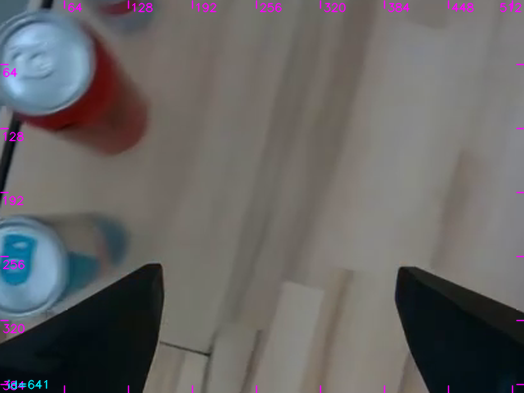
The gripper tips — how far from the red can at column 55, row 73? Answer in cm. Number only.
18.1
